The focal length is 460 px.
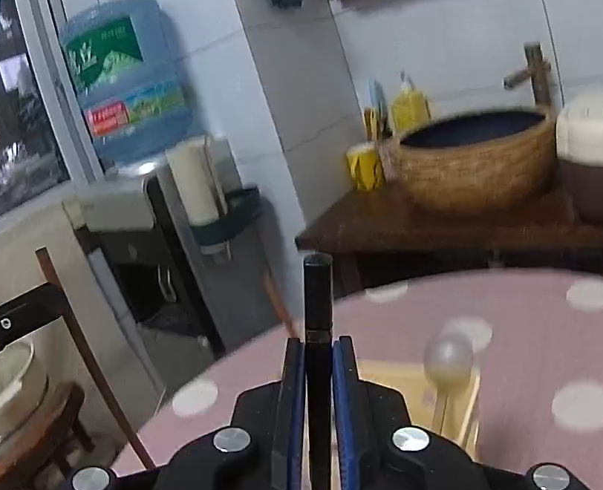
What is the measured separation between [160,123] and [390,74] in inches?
25.49

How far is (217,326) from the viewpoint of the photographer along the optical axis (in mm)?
1097

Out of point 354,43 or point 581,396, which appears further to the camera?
point 354,43

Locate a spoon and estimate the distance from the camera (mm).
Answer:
[448,353], 293 mm

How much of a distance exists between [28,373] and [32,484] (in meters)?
0.200

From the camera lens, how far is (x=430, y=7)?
1.056m

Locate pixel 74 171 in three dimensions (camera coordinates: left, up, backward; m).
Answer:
(0.631, 0.201, -1.147)

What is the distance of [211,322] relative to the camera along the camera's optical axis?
42.57 inches

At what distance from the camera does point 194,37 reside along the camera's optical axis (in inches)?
39.81

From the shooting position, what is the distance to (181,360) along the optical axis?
1180mm

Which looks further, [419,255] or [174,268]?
[419,255]

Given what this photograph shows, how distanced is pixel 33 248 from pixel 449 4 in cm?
124.5

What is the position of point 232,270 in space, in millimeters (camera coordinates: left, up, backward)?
(173, -64, -1133)

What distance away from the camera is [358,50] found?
122.7cm

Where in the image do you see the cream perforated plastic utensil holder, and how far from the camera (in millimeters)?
[453, 410], 297 millimeters

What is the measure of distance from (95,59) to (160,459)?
0.828m

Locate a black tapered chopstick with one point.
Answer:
[317, 438]

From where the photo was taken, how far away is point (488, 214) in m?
0.834

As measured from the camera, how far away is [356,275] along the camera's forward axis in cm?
103.8

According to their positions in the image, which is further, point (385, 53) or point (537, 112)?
point (385, 53)
